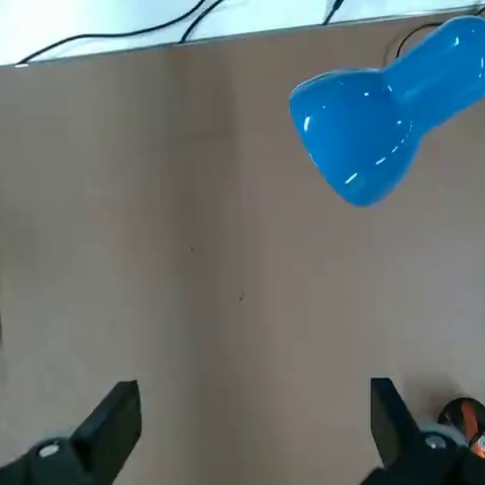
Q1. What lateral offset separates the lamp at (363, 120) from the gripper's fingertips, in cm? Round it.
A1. From here, 6 cm to the right.

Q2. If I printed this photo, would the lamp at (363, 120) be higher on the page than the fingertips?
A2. Yes.

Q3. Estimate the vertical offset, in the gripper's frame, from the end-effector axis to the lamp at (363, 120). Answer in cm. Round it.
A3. The gripper should go 12 cm up.

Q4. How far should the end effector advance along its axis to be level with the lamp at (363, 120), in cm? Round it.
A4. 12 cm ahead.

